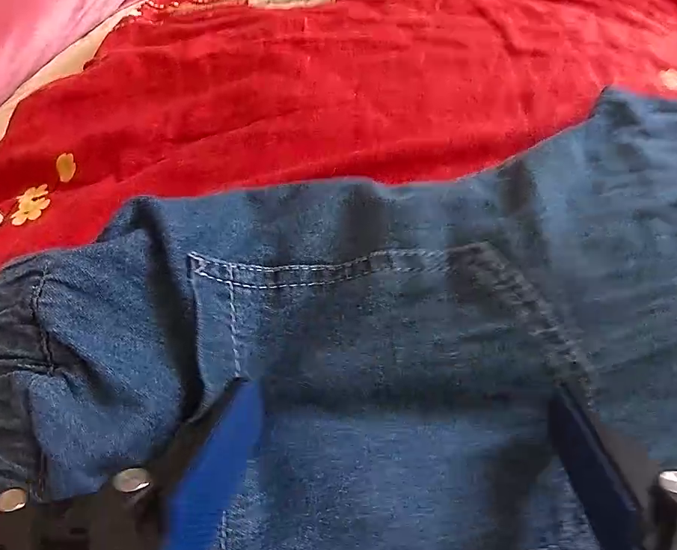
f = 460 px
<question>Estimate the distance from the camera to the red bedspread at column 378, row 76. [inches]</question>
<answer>9.6in</answer>
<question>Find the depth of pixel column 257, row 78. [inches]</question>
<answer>10.1in</answer>
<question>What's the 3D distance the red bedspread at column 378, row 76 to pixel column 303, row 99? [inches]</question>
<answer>1.8in</answer>
